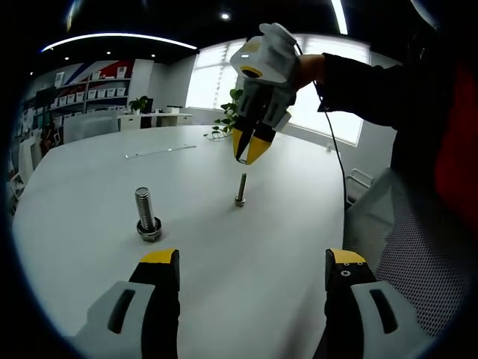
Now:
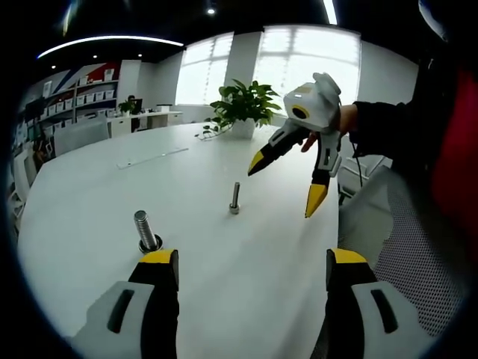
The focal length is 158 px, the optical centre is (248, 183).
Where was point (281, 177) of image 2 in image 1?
[288, 179]
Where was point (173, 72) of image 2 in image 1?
[185, 75]
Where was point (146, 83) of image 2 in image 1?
[157, 84]
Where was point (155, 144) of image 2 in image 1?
[164, 140]
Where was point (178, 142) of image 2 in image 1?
[186, 140]
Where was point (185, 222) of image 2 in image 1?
[187, 211]
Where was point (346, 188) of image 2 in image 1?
[351, 198]
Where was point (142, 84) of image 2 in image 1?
[154, 84]
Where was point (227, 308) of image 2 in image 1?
[223, 301]
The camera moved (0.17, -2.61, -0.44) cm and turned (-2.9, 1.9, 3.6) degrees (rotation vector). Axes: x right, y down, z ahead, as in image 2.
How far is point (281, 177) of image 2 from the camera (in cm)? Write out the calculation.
Match in image 1: (288, 179)
Lens distortion: small
Corrected for the turn = (288, 179) rotated by (2.9, -1.9, -3.6) degrees = (282, 169)
Parallax in y = 169 − 177 = -8 px, too small to triangulate
Depth by eye ≈ 49.1 cm
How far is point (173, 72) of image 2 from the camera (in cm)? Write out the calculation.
Match in image 1: (185, 75)
Lens distortion: too large to triangulate
Depth by eye ≈ 348.3 cm
